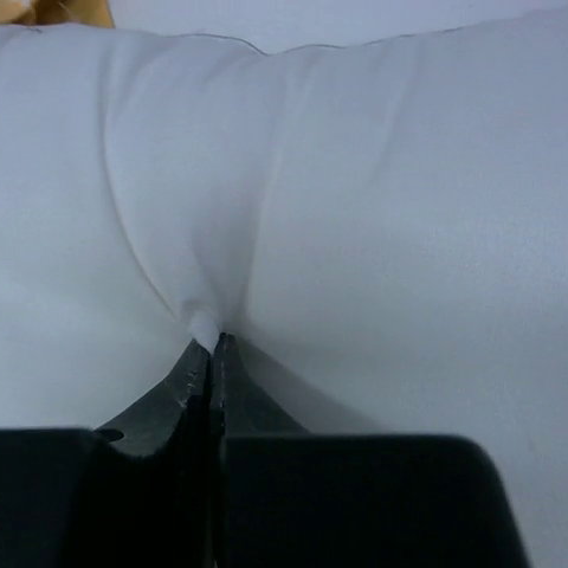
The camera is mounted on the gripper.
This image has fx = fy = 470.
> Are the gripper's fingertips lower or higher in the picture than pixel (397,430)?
higher
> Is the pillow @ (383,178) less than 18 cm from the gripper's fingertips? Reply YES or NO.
YES
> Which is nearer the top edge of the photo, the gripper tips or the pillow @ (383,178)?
the pillow @ (383,178)
